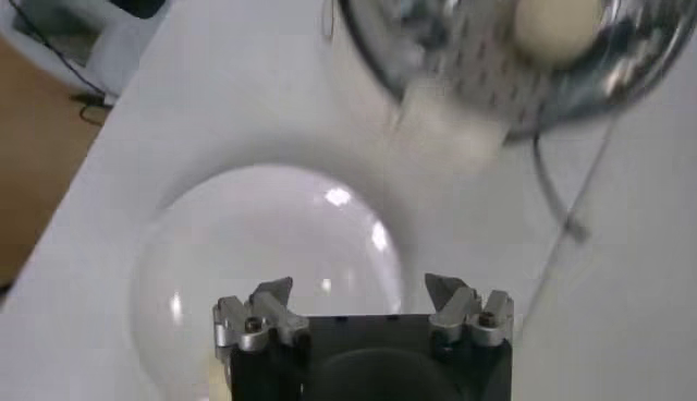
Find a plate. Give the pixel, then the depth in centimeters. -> (263,251), 43 centimeters
